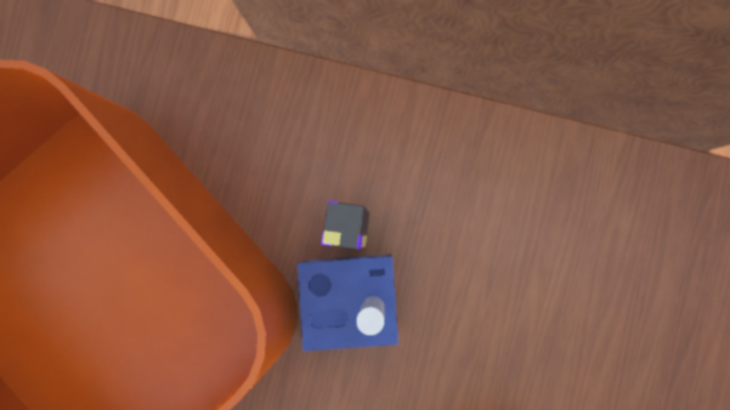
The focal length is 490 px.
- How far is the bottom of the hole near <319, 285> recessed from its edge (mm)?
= 8
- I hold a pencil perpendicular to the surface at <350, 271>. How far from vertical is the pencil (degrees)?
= 0
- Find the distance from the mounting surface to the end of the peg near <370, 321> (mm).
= 63
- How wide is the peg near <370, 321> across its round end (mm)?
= 18
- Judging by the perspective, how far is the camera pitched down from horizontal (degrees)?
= 85
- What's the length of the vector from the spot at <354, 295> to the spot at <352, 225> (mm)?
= 79
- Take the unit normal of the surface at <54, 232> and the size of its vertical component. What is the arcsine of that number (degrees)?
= 90
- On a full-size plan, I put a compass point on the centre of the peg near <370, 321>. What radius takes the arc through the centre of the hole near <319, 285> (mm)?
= 46
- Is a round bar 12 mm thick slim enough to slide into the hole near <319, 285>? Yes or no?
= yes
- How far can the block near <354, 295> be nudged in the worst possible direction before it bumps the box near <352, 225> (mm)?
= 9
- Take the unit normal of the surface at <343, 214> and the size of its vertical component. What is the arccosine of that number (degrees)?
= 0
